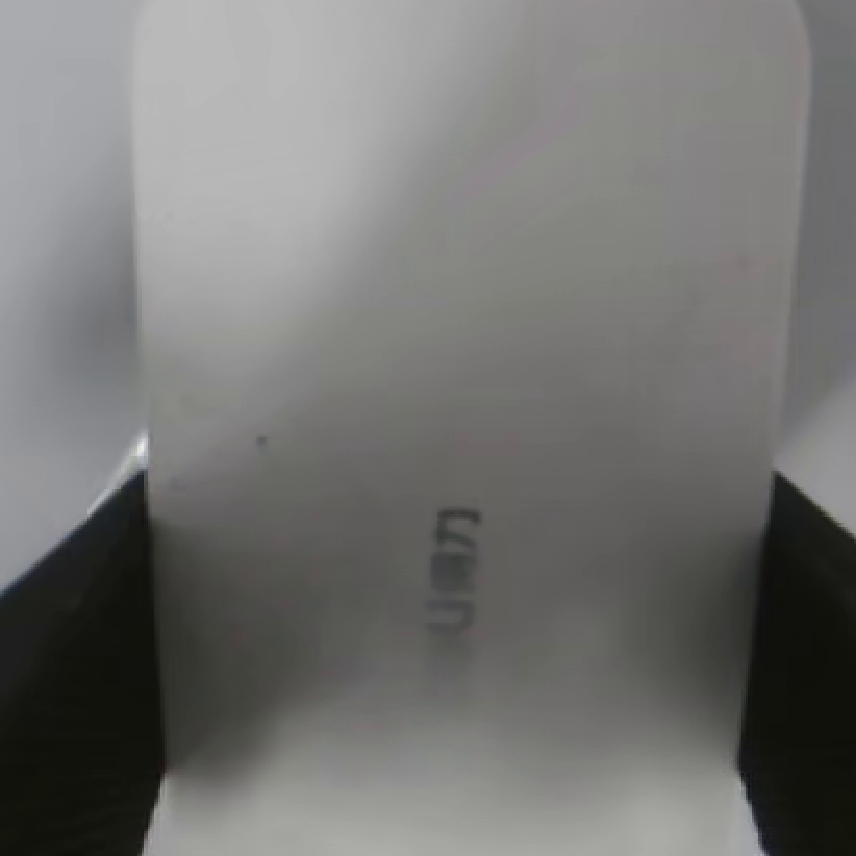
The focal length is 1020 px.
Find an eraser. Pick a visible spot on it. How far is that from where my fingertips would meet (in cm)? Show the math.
Where the fingertips would meet: at (449, 532), depth ≈ 12.1 cm
Eraser: at (455, 273), depth ≈ 9.4 cm
Forward = object depth - fingertip depth = 9.4 - 12.1 = -2.7 cm
Right of the fingertips ≈ 0.1 cm
Down from the fingertips ≈ -3.0 cm
Total distance = sqrt(forward^2 + right^2 + down^2) = sqrt((-2.7)^2 + 0.1^2 + (-3.0)^2) = 4.0 cm
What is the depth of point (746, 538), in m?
0.10
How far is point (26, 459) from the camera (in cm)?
16.0
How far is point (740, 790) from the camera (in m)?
0.10
